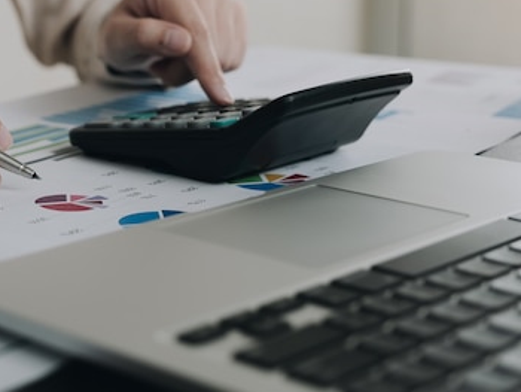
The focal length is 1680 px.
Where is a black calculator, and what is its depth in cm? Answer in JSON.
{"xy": [241, 128], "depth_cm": 70.2}
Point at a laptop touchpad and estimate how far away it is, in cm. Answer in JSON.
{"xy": [316, 224], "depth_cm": 60.2}
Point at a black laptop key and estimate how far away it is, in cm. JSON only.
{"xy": [457, 248], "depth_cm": 56.9}
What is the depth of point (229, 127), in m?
0.704
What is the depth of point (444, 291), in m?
0.526
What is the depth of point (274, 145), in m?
0.715
